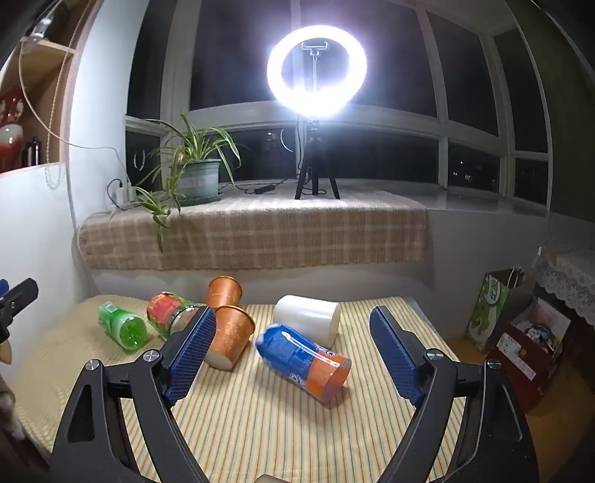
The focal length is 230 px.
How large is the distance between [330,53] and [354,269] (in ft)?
1.722

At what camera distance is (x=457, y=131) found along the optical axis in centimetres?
101.8

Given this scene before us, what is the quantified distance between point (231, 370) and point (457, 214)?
0.574m

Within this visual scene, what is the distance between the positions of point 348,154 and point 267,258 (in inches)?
35.83

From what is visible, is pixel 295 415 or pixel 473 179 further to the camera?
pixel 473 179

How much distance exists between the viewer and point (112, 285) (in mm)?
488

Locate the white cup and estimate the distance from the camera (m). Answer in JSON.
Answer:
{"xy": [307, 318], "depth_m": 0.320}

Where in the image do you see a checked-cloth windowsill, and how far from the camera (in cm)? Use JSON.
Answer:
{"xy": [253, 238], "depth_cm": 45.7}

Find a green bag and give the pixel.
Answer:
[487,312]

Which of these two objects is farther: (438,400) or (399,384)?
(399,384)

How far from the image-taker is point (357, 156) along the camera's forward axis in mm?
1138

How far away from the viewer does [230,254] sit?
1.532ft

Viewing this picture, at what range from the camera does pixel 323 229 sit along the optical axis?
45.5 centimetres

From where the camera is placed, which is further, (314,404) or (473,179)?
(473,179)

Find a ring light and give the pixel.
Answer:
(316,71)

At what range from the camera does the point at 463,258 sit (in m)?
0.489

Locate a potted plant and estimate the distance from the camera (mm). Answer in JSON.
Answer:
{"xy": [197, 178], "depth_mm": 533}

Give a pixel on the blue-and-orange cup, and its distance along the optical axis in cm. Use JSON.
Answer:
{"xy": [305, 357], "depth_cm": 24.7}

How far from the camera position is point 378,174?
117.1cm

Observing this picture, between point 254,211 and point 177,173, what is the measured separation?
0.186 m

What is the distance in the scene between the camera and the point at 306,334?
0.312 meters

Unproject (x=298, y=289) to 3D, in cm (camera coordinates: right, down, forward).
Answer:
(1.1, 9.5, 49.8)

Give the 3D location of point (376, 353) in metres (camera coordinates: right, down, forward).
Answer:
(0.130, 0.166, 0.311)
